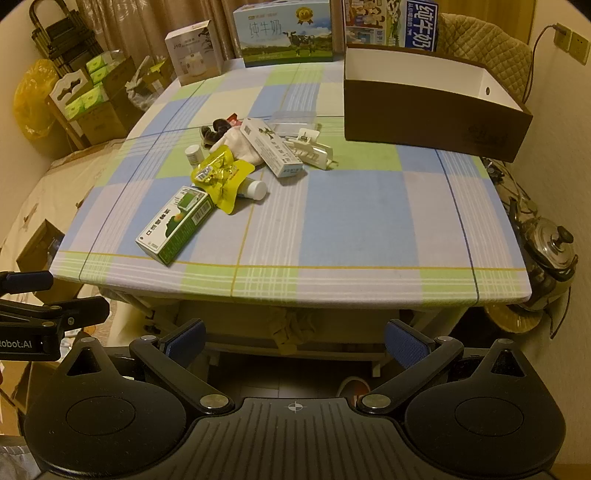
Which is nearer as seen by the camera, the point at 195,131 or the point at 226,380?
the point at 195,131

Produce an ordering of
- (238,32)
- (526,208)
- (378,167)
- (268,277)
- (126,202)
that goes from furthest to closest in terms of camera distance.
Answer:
(526,208) → (238,32) → (126,202) → (378,167) → (268,277)

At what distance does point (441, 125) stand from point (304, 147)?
23.4 centimetres

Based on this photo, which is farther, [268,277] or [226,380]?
[226,380]

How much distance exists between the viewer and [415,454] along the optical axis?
0.128 feet

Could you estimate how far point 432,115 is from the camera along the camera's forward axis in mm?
362

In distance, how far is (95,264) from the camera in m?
0.37

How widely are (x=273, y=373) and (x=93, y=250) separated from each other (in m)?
0.75

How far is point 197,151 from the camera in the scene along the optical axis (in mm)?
414

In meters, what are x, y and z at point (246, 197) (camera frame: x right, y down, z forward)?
(-0.071, -0.086, 0.399)

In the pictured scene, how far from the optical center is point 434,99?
1.105 ft

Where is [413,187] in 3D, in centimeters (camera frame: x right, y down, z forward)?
(17.6, -10.3, 37.7)

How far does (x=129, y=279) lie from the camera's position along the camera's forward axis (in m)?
0.34

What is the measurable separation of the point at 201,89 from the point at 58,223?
2.837ft

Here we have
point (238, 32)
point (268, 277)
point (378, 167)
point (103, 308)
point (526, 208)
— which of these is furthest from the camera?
point (526, 208)

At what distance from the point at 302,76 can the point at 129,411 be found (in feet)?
2.52

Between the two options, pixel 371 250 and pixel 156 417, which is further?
pixel 371 250

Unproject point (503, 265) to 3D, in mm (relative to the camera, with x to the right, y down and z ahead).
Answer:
(275, 12, 289)

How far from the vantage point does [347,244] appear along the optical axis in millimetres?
337

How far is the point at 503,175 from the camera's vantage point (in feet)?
2.47

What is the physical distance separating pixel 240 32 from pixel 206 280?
0.72m

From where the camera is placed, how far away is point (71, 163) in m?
1.13

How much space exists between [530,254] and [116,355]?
689mm
